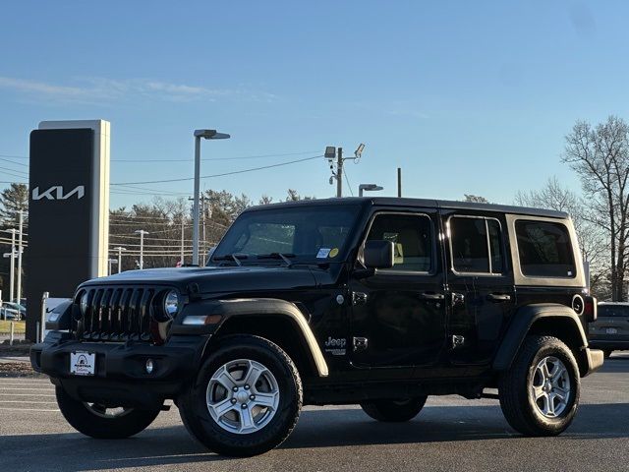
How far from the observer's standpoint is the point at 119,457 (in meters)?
7.39

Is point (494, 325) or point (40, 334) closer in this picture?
point (494, 325)

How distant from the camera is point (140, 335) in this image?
290 inches

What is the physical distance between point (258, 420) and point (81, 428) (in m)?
1.84

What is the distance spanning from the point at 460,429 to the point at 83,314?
3.78 m

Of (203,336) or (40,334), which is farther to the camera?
(40,334)

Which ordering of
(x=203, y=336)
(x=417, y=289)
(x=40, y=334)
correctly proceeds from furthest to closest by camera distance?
(x=40, y=334), (x=417, y=289), (x=203, y=336)

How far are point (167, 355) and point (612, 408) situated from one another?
262 inches

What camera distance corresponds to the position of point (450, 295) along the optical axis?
28.3 ft

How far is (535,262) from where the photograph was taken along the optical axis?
31.4 ft

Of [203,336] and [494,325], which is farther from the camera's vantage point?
[494,325]

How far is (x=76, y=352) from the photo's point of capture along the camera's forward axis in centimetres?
755

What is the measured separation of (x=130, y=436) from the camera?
8656mm

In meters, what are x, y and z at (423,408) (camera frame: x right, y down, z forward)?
(1.23, 1.95, 11.55)

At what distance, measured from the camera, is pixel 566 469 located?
23.5 ft

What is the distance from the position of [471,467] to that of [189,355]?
2125 millimetres

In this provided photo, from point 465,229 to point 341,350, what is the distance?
6.22ft

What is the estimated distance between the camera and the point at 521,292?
30.2 feet

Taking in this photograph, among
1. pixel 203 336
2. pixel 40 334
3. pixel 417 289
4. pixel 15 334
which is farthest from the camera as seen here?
pixel 15 334

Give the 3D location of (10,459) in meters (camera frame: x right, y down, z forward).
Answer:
(-2.14, 1.57, 7.20)

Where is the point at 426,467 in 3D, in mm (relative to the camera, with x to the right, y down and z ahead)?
(779, 1615, 7141)

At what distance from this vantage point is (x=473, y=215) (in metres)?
9.17

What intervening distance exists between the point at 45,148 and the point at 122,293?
21.5m
